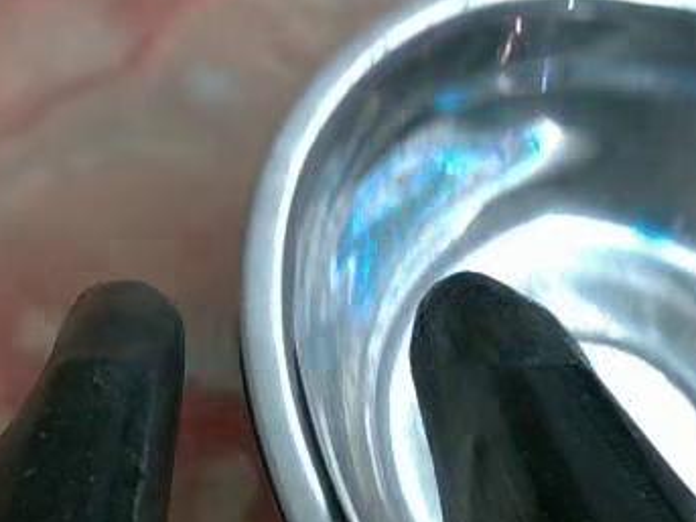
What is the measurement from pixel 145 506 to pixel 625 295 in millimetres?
132

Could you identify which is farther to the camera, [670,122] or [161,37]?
[161,37]

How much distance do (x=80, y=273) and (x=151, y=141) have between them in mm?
36

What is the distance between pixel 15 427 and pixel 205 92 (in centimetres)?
12.9

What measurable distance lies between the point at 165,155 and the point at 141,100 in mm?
16

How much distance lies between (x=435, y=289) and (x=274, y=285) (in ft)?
0.069

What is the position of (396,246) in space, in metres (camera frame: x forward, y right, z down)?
(0.154, 0.008, -0.003)

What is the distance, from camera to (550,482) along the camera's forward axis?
0.067 m

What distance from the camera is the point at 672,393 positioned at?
0.550ft

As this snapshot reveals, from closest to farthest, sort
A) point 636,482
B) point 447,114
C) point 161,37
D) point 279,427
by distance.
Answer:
point 636,482 → point 279,427 → point 447,114 → point 161,37

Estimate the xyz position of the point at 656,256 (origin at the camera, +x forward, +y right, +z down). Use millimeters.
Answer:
(174, 62, -1)

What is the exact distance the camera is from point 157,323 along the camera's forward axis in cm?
8.6

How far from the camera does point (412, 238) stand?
0.157 meters

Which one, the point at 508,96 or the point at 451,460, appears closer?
the point at 451,460

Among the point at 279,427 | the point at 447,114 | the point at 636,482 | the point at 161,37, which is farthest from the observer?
the point at 161,37

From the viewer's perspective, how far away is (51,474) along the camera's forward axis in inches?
2.39

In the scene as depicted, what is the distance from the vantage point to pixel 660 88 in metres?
0.164

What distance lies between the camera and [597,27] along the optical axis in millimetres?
155

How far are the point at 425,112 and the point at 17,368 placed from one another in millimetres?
86

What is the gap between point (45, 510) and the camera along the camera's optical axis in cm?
5.8

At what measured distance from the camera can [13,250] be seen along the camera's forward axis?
152mm

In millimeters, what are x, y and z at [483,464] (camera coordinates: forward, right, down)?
(76, 12, 18)

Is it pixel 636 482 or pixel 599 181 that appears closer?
pixel 636 482
